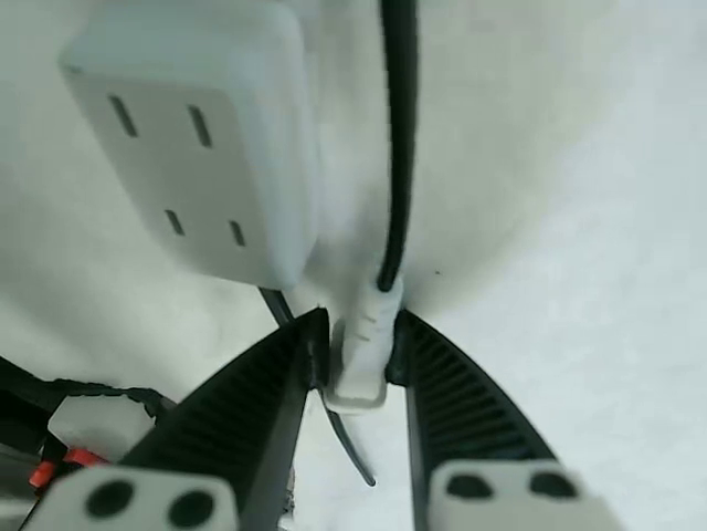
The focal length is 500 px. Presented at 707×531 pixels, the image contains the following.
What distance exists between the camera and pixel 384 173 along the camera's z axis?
0.094m

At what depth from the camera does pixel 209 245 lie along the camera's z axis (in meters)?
0.092

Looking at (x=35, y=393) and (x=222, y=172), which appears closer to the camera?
(x=222, y=172)

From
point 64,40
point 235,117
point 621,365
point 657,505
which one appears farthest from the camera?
point 657,505

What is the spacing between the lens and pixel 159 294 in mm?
148

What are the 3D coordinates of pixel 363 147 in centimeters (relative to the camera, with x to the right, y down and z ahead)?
(0.0, -2.2, 9.1)

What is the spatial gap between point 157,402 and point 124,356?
1.22 inches

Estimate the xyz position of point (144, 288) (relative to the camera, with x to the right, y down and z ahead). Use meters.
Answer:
(-0.065, 0.007, 0.147)

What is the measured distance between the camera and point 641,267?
9.3cm

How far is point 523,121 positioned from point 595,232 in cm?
2.6

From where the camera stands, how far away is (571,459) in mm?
150

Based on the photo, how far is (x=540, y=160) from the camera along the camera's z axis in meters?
0.083

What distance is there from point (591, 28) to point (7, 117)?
12.0 centimetres

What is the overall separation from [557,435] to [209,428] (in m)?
0.100

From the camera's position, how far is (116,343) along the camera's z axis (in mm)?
180

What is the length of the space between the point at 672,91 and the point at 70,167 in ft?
0.402

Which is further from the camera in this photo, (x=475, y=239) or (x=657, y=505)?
(x=657, y=505)

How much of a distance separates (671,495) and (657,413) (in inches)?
1.80

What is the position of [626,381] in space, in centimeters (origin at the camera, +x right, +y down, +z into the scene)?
(6.1, 2.7, 11.7)

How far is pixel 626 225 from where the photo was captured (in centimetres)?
8.7

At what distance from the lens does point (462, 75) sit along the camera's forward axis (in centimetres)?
7.7

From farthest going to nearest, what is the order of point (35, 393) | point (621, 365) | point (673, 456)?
point (35, 393) > point (673, 456) > point (621, 365)

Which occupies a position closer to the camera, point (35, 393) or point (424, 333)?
point (424, 333)
